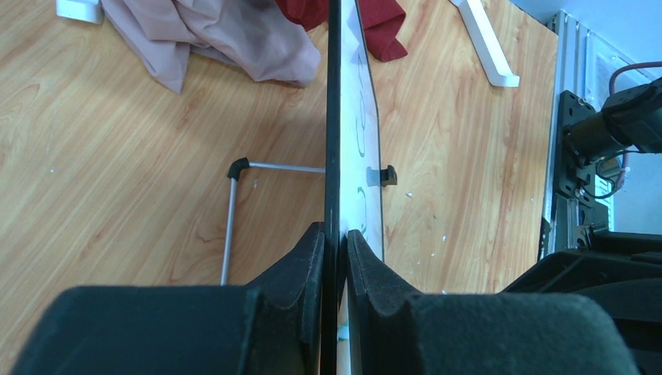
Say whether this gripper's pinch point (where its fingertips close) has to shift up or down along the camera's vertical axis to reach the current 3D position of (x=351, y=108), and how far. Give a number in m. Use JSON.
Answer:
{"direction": "up", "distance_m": 0.061}

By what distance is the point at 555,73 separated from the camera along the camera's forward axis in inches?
22.58

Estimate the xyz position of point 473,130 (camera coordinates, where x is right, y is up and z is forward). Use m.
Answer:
(0.186, 0.082, 0.458)

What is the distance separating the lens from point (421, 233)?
0.377m

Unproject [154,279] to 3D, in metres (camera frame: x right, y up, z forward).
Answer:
(-0.149, -0.072, 0.273)

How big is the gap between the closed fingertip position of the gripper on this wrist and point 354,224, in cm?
1.1

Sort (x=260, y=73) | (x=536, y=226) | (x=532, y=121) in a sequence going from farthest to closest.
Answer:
(x=532, y=121)
(x=536, y=226)
(x=260, y=73)

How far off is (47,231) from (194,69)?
19.4 cm

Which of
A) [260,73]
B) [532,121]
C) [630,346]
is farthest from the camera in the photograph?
[532,121]

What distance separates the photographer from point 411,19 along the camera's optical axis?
486 mm

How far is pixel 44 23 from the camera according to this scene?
1.000ft

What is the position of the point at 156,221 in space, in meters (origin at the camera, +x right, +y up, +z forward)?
(-0.155, -0.026, 0.287)

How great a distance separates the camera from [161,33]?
30.4 centimetres

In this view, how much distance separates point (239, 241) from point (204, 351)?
0.287 metres

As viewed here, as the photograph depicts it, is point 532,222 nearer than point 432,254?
No

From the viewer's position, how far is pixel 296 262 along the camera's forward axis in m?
0.098

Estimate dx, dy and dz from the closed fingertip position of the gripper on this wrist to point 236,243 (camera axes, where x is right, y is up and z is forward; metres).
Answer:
(-0.090, -0.029, 0.155)

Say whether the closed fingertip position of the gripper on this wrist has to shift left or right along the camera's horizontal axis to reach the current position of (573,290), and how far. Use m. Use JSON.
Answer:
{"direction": "right", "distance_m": 0.140}

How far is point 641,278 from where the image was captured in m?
0.171

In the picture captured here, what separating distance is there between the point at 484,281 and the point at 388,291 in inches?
14.00

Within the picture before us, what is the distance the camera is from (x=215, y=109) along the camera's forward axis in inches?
13.28

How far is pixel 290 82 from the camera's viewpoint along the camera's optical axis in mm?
370

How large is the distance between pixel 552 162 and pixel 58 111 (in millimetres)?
596

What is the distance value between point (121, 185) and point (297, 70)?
0.205 m

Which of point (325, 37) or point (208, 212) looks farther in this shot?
point (325, 37)

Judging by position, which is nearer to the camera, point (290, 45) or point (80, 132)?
point (80, 132)

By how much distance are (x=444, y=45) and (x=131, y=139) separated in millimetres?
429
